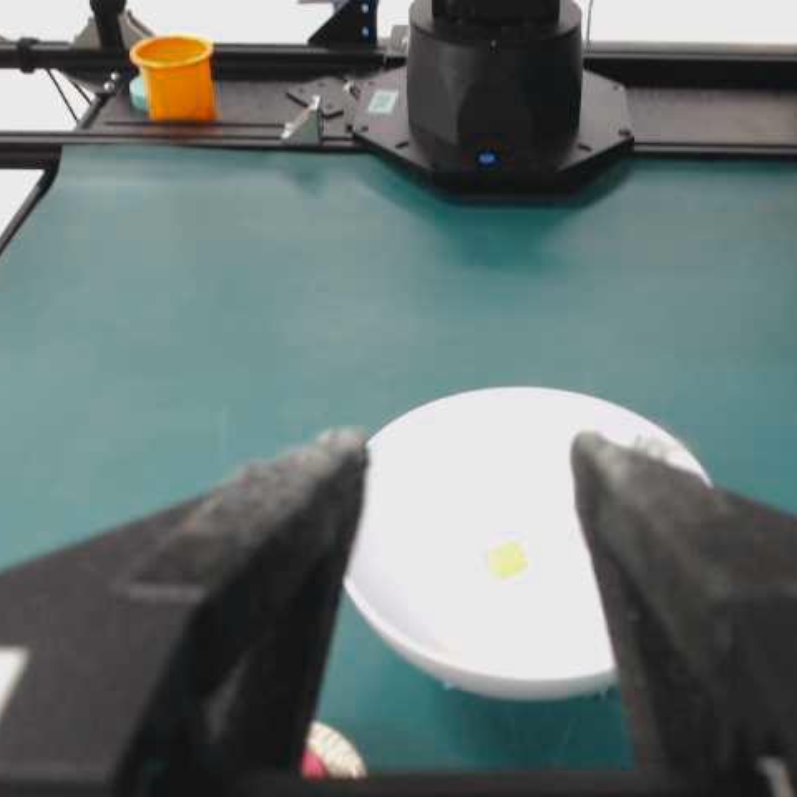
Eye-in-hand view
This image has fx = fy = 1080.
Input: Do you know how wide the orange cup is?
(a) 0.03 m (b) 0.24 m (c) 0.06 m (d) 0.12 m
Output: c
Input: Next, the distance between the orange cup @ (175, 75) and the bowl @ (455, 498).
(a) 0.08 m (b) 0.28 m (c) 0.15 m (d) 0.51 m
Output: d
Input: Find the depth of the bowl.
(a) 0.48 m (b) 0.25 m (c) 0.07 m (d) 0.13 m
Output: a
